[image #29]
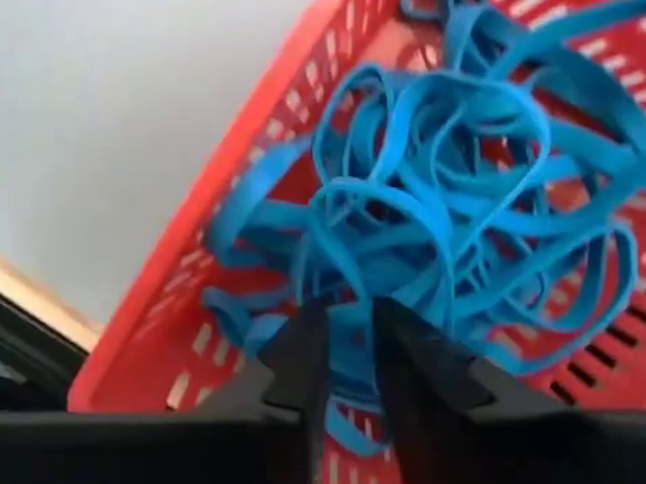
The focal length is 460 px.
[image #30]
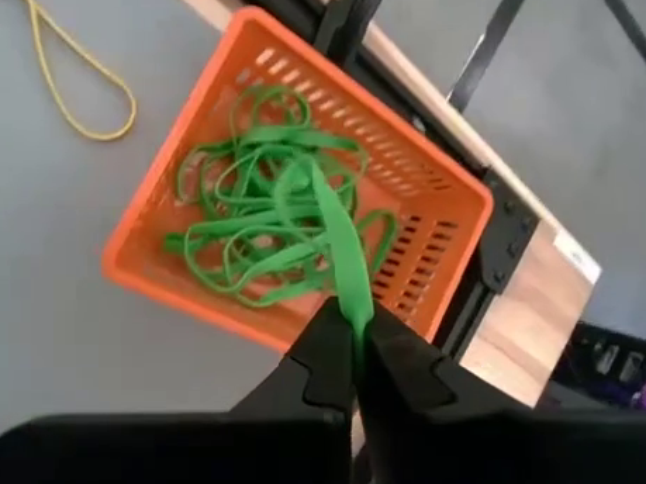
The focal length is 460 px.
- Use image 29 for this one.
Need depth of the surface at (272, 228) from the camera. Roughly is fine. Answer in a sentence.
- The surface at (272, 228) is at a depth of 11 centimetres.
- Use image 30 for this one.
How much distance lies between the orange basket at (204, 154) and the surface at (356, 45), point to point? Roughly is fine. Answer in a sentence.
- The orange basket at (204, 154) and the surface at (356, 45) are 9 centimetres apart.
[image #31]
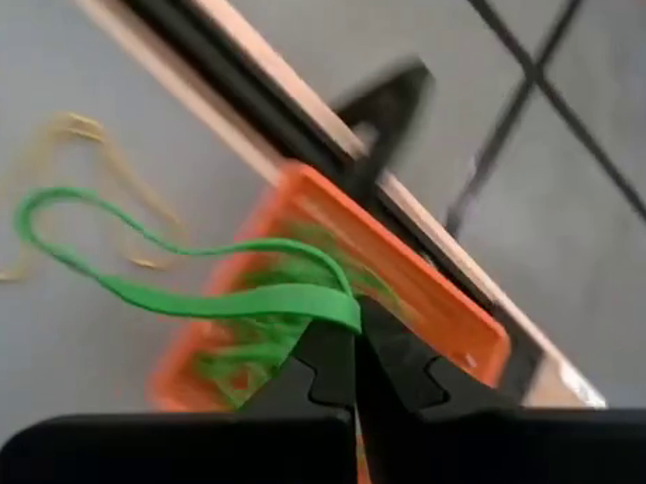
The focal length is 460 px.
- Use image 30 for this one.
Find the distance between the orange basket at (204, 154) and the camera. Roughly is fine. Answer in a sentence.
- From the lens, the orange basket at (204, 154) is about 21 centimetres away.
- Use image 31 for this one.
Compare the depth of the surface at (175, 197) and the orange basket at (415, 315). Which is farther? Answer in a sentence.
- Comparing how far the surface at (175, 197) and the orange basket at (415, 315) are from the camera, the farther is the orange basket at (415, 315).
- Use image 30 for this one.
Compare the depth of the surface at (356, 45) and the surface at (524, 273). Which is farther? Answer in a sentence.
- Looking at the surface at (356, 45) and the surface at (524, 273), the one further back is the surface at (524, 273).
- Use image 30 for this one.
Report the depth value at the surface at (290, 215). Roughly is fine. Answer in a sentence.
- The surface at (290, 215) appears at a camera distance of 21 centimetres.
